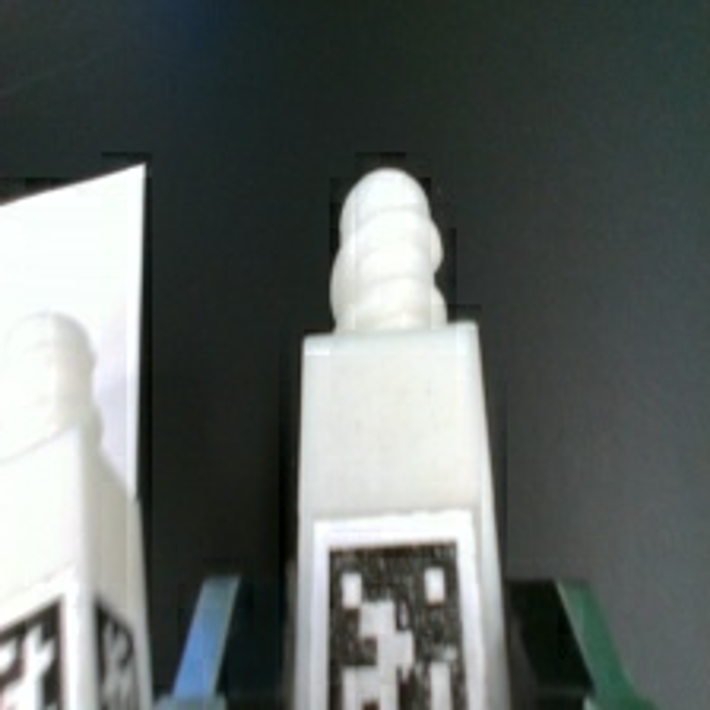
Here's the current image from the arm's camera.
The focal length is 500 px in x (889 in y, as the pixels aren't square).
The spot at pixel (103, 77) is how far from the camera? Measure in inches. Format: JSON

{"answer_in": 7.3}

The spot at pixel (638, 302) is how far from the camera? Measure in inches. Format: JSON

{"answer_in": 5.8}

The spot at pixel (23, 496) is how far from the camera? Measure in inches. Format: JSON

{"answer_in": 4.1}

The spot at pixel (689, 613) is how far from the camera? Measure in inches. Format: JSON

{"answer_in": 4.8}

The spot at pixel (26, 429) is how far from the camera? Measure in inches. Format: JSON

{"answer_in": 4.6}

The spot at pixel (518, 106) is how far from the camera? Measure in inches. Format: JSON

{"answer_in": 6.7}

